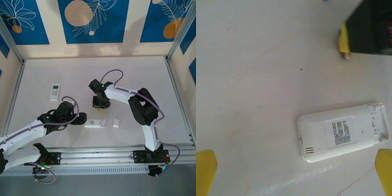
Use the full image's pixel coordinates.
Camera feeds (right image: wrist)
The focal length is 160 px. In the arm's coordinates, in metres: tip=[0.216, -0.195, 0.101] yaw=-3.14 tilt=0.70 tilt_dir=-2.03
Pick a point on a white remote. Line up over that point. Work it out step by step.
White remote: at (341, 132)
Where the gripper would land: (267, 143)
Gap right in the image ≈ 0.083 m
Gap up in the image ≈ 0.010 m
Image right, in the arm's axes = (cos(yaw), sin(yaw)) = (cos(-3.14), sin(-3.14)) = (-1.000, -0.002)
Image up, in the arm's axes = (-sin(yaw), cos(yaw)) = (0.002, -1.000)
Move = gap right · image right + gap up · image up = 0.083 · (-1.000, -0.002) + 0.010 · (0.002, -1.000) = (-0.083, -0.010) m
Goal = tip + move = (0.216, -0.195) + (-0.083, -0.010) = (0.133, -0.205) m
Length of the move = √((-0.083)² + (-0.010)²) = 0.084 m
Lined up before the move (within 0.02 m)? 0.084 ≥ 0.02, so no
